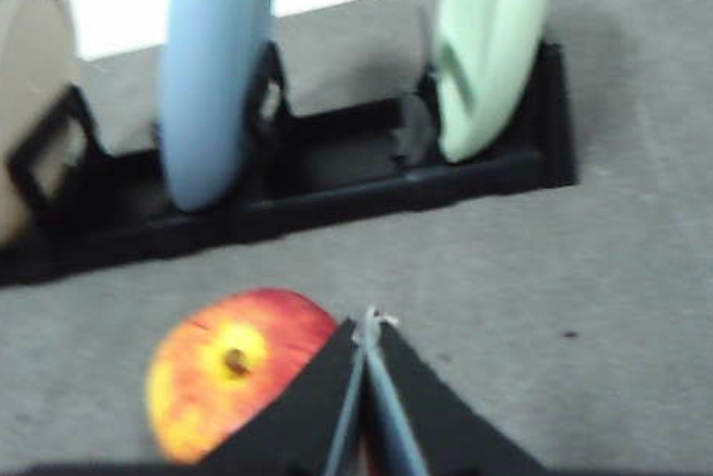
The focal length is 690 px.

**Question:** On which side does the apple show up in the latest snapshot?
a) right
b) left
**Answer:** b) left

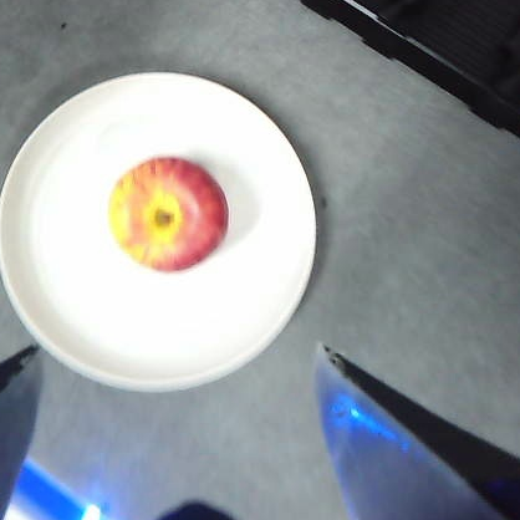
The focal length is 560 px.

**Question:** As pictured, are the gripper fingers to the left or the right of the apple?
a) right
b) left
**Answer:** a) right

